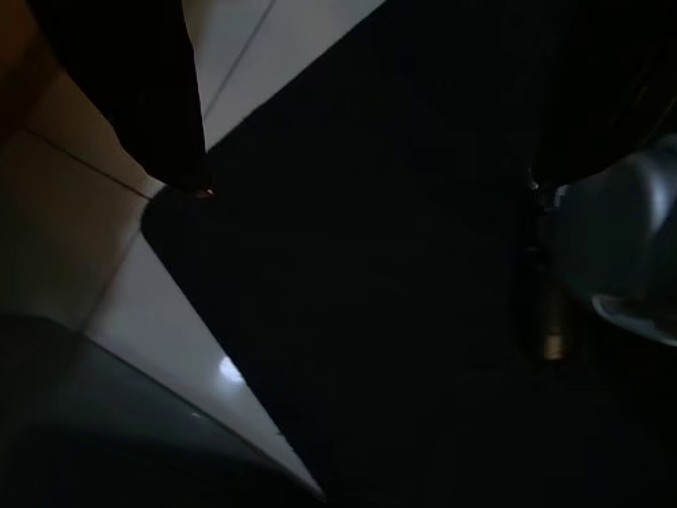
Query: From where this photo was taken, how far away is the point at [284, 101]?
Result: 68.7 cm
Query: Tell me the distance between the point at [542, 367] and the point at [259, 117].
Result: 44.9 cm
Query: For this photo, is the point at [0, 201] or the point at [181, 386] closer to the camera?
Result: the point at [181, 386]
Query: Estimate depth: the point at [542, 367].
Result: 57.2 cm
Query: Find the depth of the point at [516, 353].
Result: 58.2 cm
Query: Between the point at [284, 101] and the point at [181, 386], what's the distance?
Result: 38.1 cm
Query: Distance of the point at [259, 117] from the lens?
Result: 69.1 cm
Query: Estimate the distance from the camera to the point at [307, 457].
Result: 62.5 cm
